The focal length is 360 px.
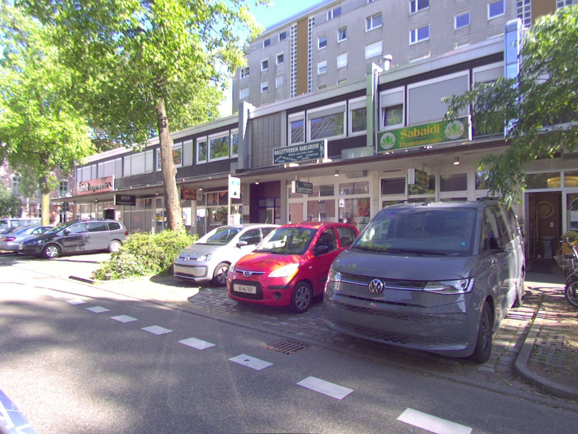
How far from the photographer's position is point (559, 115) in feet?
21.0

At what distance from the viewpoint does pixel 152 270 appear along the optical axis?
33.9ft

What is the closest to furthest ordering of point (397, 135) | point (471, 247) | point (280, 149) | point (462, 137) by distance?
point (471, 247)
point (462, 137)
point (397, 135)
point (280, 149)

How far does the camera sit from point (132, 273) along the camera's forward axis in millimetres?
9978

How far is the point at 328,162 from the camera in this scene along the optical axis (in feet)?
44.0

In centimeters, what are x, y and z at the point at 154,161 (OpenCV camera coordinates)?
(-942, -377, 2495)

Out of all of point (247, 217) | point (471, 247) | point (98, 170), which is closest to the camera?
point (471, 247)

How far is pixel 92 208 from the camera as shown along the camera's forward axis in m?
31.2

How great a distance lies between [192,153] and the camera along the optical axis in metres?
22.3

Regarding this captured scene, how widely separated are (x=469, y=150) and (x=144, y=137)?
418 inches

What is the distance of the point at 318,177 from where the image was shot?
16160mm

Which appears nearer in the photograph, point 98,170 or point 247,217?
point 247,217

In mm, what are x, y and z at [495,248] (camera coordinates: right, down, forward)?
(2550, 379, 4529)

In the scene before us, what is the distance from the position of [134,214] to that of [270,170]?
50.9ft

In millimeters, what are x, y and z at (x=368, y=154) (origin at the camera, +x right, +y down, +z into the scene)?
(3105, -2381, 14182)

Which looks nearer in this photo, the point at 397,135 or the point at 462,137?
the point at 462,137

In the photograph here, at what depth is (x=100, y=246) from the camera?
17641mm

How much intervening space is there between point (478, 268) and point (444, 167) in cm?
985

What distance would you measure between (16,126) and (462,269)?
21619mm

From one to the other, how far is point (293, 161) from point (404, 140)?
15.1 ft

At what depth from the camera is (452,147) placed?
10.7 meters

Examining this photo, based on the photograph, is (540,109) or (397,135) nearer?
(540,109)

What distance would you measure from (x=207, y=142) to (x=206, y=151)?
5.41ft
